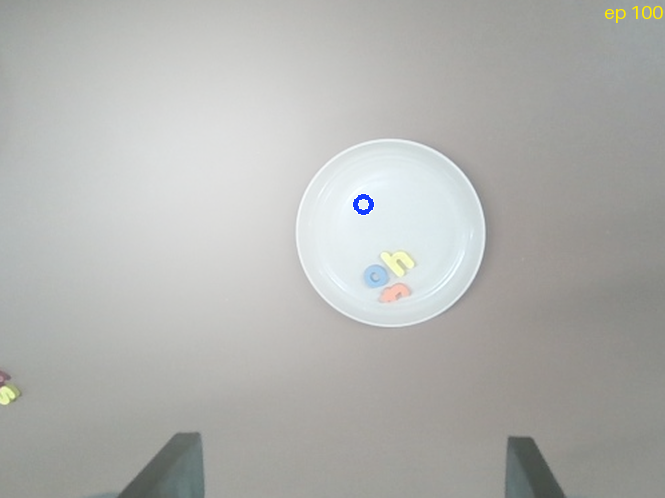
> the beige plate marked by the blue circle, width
7.8 in
